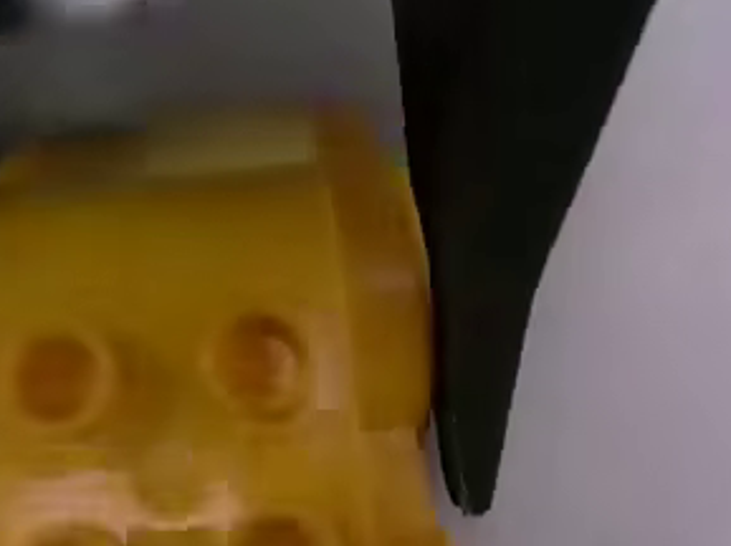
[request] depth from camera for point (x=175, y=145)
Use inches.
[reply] Roughly 4.2 inches.
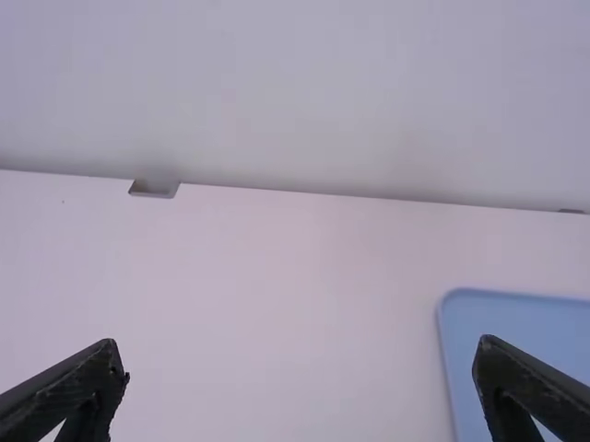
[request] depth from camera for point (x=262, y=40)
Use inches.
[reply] Roughly 14.8 inches.
